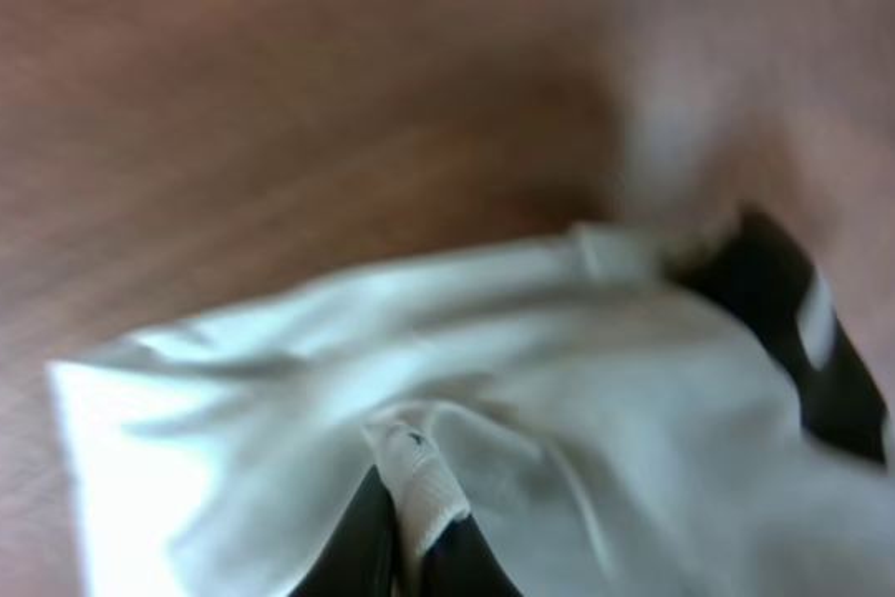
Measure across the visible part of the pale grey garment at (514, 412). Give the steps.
Actual size ≈ 24.0 cm
Endpoints: (58, 412), (798, 412)
Size in pixels = 798 − 58 = 740 px
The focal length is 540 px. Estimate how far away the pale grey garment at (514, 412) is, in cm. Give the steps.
Depth = focal length × actual size / size in pixels = 540 × 24.0 / 740 = 17.5 cm
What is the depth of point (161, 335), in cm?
15.5
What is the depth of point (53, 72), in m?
0.150
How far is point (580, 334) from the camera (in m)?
0.173
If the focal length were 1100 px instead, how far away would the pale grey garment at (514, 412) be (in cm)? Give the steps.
Depth = focal length × actual size / size in pixels = 1100 × 24.0 / 740 = 35.7 cm
